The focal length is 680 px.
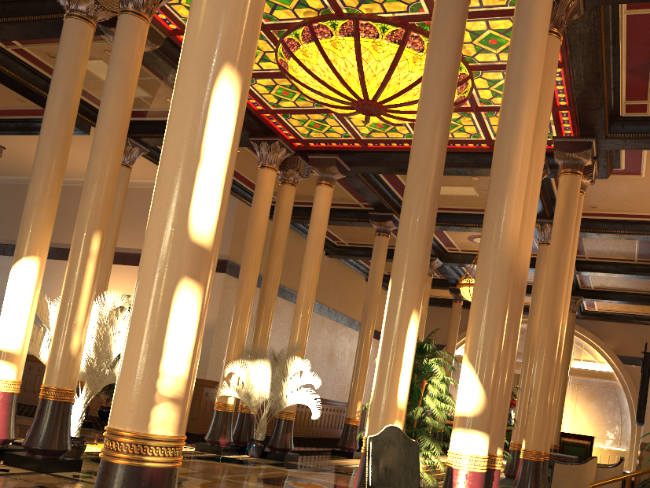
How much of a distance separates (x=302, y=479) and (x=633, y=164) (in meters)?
7.99

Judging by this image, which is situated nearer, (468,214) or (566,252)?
(566,252)

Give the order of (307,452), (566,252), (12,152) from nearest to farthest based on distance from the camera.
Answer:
1. (566,252)
2. (307,452)
3. (12,152)

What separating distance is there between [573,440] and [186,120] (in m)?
22.5

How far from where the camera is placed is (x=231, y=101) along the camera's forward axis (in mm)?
3490

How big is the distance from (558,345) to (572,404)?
17.0 metres

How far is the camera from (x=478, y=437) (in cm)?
573

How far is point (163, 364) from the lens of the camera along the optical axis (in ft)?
10.4

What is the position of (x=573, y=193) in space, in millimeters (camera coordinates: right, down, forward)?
(3947, -814, 10795)

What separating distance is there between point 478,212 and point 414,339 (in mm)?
10553

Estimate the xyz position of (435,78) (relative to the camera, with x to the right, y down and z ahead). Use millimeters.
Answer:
(1059, -1583, 6862)

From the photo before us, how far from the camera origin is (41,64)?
42.4 ft

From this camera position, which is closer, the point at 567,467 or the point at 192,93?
the point at 192,93

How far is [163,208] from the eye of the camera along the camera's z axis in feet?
10.9

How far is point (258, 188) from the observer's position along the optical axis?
13250mm

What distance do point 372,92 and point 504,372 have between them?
5079 mm

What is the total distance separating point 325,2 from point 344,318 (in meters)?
15.9

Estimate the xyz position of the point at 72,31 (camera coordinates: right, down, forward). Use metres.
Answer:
(-3.05, -2.51, 9.10)

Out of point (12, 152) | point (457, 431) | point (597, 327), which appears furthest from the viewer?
point (597, 327)

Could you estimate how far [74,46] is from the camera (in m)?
9.07

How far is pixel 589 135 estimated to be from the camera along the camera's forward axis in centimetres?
1075

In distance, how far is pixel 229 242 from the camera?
57.8 ft

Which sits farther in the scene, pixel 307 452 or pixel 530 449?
pixel 307 452
